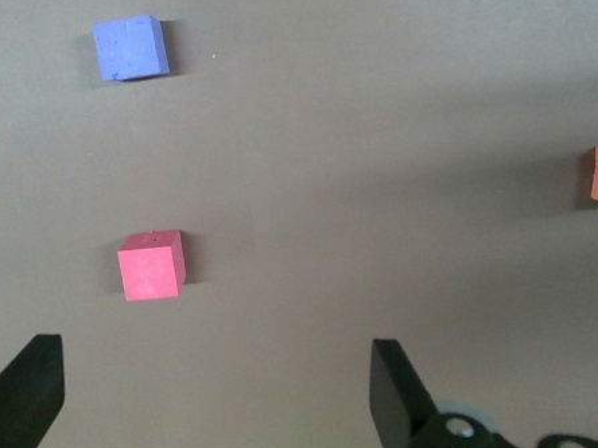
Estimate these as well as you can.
From the camera's view, the purple-blue cube at (131,49) is located, with respect to the hand, on the left.
Vertical direction of the purple-blue cube at (131,49) from the pinkish-red cube at (151,267) in the frame: up
To come in line with the gripper, the pinkish-red cube at (151,267) has to travel across the image to the right.
